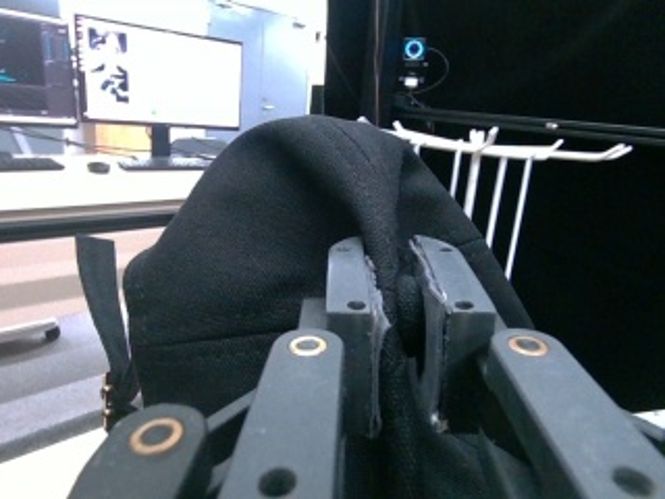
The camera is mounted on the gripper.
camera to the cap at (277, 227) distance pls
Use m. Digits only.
0.15

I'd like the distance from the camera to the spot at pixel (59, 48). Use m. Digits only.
1.47

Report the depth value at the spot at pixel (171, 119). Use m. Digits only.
1.73

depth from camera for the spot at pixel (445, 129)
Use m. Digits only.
1.45

